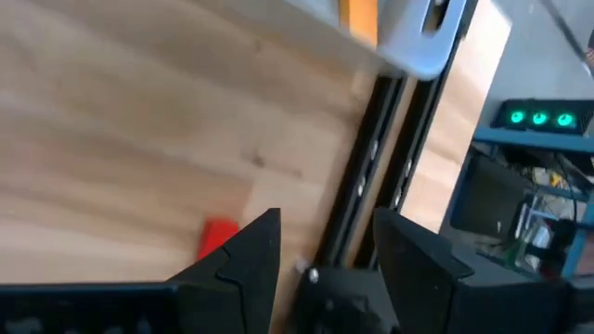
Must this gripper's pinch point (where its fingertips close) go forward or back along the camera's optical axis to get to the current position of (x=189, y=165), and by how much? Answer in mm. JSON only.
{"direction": "forward", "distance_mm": 113}

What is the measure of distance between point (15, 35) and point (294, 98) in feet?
0.58

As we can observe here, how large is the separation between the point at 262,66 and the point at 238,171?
86 millimetres

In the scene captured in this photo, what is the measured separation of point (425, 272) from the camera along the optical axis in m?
0.07

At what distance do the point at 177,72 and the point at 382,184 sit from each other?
0.22m

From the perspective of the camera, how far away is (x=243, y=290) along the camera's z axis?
0.06 m

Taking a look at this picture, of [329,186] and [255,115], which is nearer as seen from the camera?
[255,115]

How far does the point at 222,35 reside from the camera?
21.8 centimetres

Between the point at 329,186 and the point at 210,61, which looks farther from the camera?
the point at 329,186

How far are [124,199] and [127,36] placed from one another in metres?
0.11

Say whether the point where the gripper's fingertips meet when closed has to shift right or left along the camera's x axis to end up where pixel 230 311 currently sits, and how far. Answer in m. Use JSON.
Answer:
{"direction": "left", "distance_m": 0.023}

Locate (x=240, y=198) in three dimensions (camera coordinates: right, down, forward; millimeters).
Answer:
(-51, 25, 248)

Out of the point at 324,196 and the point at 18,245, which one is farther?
the point at 324,196

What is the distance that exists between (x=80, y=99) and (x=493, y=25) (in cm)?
45.3

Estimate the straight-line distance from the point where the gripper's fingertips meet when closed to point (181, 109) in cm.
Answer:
15.4

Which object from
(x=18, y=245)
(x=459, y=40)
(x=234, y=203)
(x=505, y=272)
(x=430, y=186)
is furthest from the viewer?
(x=430, y=186)

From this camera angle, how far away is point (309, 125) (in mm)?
270

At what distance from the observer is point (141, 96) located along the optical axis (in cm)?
19.9

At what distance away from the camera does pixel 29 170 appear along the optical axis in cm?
17.6

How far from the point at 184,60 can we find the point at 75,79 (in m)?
0.07

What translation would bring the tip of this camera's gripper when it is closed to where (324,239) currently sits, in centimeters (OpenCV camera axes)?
(1.1, 5.3, 19.3)

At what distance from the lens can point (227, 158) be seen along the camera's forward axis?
237mm

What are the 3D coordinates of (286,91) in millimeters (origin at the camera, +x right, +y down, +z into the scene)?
(-14, -64, 252)

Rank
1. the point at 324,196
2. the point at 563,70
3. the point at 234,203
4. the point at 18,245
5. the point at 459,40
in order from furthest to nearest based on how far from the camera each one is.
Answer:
the point at 563,70 → the point at 459,40 → the point at 324,196 → the point at 234,203 → the point at 18,245

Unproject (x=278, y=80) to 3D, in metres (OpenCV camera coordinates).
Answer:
(-0.020, -0.072, 0.247)

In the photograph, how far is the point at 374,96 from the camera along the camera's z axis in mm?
298

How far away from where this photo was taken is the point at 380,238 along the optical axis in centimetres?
9.7
